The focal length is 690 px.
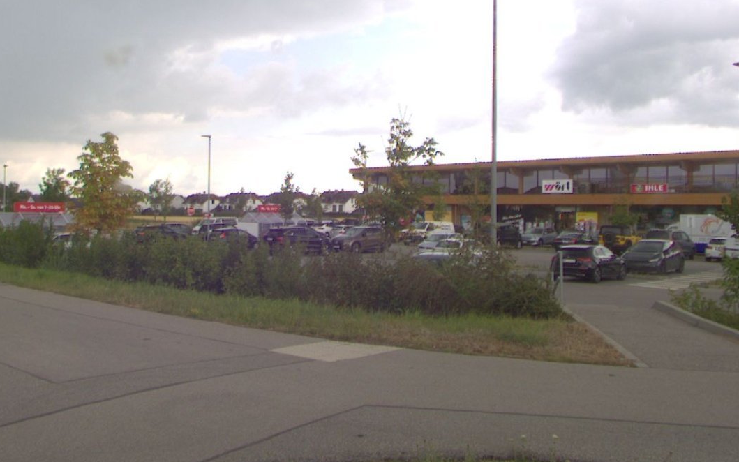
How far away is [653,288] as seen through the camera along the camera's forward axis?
27241 millimetres

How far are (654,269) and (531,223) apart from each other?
3951cm

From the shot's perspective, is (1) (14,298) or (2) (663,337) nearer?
(2) (663,337)

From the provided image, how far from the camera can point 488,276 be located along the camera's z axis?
37.6 feet

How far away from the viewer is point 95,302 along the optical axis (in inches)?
419

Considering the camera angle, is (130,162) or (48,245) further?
(130,162)

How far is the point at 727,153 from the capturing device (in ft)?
214

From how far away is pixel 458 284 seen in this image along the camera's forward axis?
1201cm

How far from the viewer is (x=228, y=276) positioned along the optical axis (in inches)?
664

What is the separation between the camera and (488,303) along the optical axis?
36.7 feet

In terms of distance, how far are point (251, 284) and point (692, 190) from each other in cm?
6371

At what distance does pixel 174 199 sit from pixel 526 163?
40.1 metres

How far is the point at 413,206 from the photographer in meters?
15.0

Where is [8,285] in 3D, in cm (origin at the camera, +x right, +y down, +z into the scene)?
(-723, 106, 1301)

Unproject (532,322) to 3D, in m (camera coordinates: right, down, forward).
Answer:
(2.17, 1.17, 9.71)

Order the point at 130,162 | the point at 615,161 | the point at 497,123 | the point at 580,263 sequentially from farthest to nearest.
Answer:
the point at 615,161, the point at 580,263, the point at 130,162, the point at 497,123

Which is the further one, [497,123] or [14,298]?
[497,123]

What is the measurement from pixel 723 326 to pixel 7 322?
9.43m

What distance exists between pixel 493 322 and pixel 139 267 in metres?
10.8

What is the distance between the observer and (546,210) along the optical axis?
7852 cm

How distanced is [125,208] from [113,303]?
1406 cm

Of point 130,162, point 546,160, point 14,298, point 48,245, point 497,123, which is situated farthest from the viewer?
point 546,160

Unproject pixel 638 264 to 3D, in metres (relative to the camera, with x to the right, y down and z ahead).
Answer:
(11.84, 1.38, 32.52)
